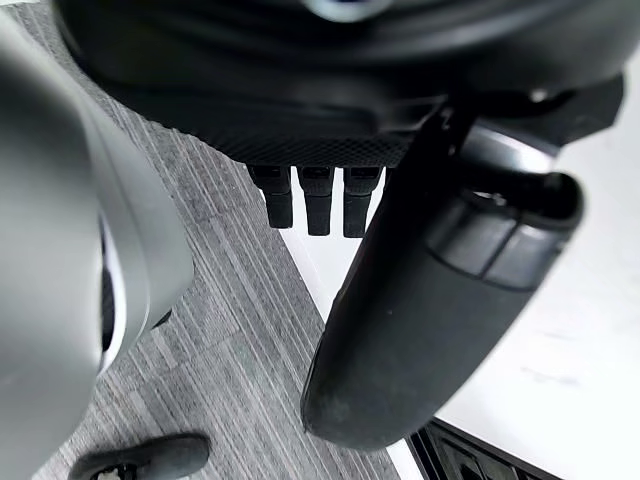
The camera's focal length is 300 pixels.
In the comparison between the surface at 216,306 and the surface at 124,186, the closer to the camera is the surface at 124,186.
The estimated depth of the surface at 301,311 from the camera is 60.7 centimeters.
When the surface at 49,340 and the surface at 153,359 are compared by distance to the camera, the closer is the surface at 49,340.
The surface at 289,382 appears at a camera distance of 57.9 centimeters.
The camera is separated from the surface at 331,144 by 7.5 centimeters.
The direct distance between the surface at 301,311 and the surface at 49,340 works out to 54.9 centimeters.
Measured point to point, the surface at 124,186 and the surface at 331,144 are 7.0 centimeters apart.
